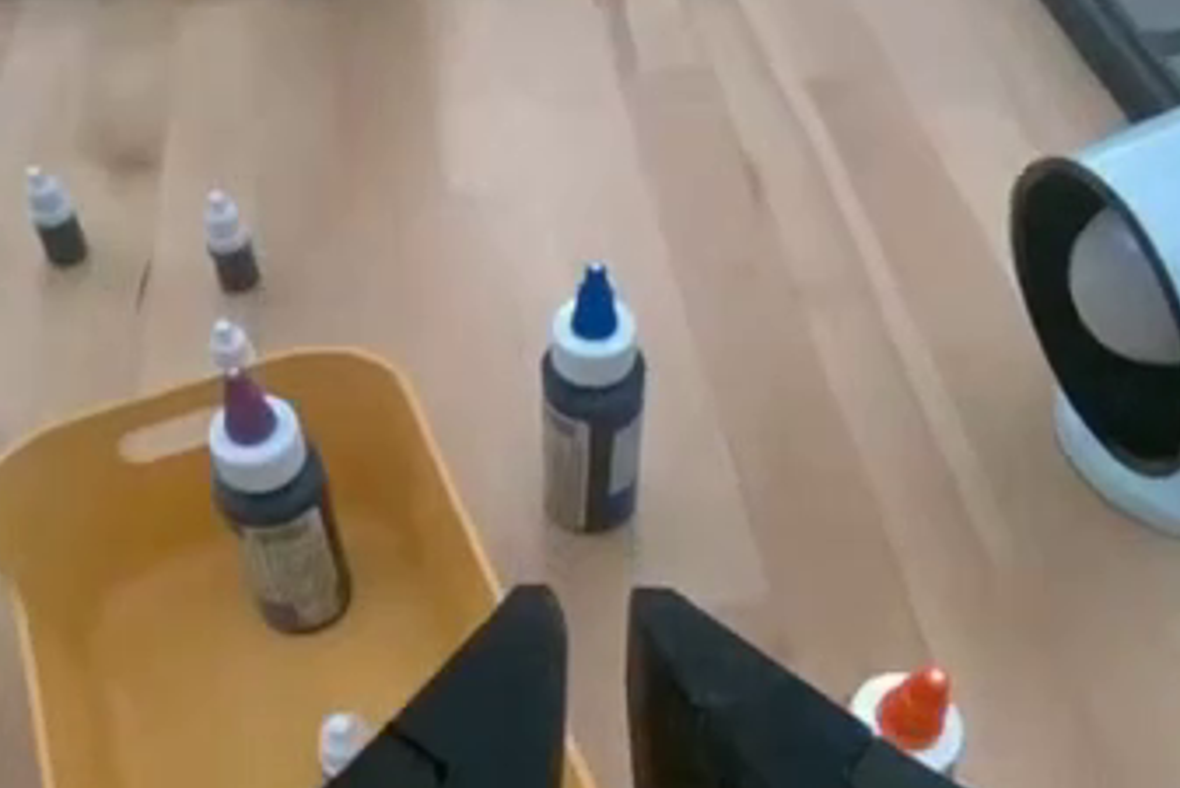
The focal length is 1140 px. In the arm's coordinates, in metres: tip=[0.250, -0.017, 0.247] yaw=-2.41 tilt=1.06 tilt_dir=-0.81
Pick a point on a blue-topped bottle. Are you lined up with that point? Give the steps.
Blue-topped bottle: pixel (597, 362)
Going straight down, the gripper lands: below the image
Error right in the image ≈ 0.015 m
Error up in the image ≈ 0.199 m
Image right, in the arm's axes = (cos(yaw), sin(yaw)) = (cos(-2.41), sin(-2.41)) = (-0.744, -0.668)
Image up, in the arm's axes = (-sin(yaw), cos(yaw)) = (0.668, -0.744)
Move = error right * image right + error up * image up = 0.015 * (-0.744, -0.668) + 0.199 * (0.668, -0.744) = (0.122, -0.158) m
Target = tip + move = (0.250, -0.017) + (0.122, -0.158) = (0.372, -0.175) m
Distance to move = sqrt(0.122^2 + (-0.158)^2) = 0.200 m
Lined up (within 0.02 m)? 0.200 >= 0.02, so no
